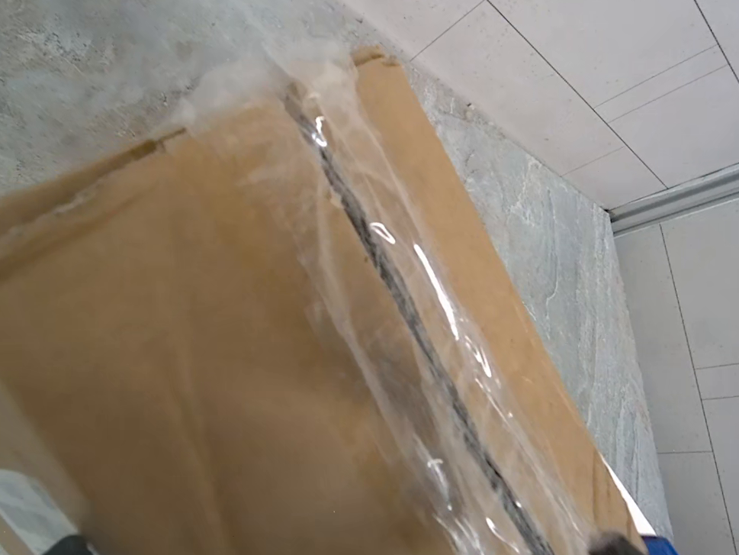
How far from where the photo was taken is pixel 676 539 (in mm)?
686

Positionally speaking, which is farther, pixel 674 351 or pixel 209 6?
pixel 674 351

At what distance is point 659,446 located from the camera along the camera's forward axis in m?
0.721

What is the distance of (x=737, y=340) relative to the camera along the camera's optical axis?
687 millimetres

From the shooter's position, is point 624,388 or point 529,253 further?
point 624,388

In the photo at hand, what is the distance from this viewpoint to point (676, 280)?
2.463ft

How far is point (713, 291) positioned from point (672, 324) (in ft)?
0.213

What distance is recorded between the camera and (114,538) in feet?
0.261

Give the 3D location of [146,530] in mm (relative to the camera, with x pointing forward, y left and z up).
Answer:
(82, 37, -39)

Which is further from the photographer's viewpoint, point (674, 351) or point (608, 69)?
point (674, 351)

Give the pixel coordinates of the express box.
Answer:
[187,336]

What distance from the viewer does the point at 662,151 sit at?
26.60 inches

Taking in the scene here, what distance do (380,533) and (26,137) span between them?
8.74 inches

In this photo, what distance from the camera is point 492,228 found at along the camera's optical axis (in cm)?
50.9

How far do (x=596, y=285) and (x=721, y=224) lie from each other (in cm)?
22.1

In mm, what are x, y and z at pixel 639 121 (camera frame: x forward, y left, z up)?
(620, -316, 172)

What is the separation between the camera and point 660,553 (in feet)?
1.148

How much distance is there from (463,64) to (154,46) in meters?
0.337
